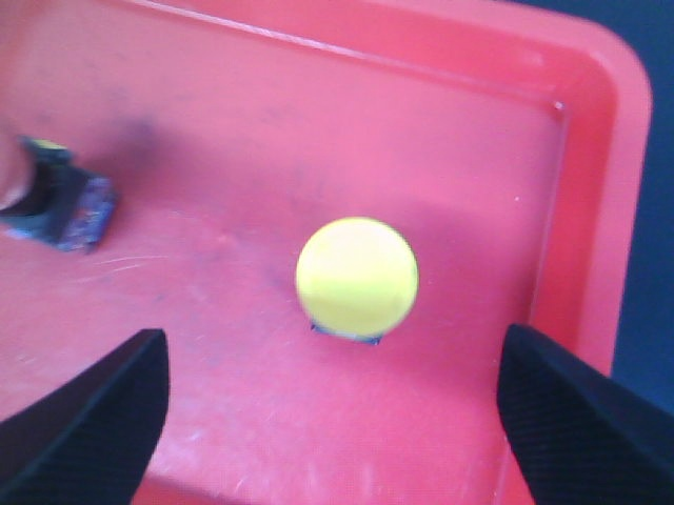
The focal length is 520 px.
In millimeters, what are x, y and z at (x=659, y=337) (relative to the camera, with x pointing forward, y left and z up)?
(238, -148, -46)

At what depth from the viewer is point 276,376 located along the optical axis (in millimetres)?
232

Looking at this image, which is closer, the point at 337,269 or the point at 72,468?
the point at 72,468

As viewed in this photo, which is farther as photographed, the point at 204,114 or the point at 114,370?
the point at 204,114

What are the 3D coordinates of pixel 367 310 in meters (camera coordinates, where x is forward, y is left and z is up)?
(0.166, -0.010, -0.024)

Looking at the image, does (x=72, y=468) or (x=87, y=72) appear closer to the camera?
(x=72, y=468)

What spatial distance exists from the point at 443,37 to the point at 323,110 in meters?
0.067

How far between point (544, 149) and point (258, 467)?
0.200 meters

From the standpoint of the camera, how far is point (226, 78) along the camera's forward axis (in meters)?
0.268

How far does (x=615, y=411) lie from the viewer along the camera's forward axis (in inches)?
3.23

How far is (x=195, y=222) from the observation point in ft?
0.817

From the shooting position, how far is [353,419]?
22.9cm

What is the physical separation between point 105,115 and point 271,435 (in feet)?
0.575

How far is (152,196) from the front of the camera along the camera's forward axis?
252 mm

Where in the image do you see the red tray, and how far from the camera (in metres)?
(590,158), 0.235 metres

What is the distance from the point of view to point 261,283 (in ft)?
0.794

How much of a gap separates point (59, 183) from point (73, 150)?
63 millimetres

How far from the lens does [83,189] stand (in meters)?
0.218
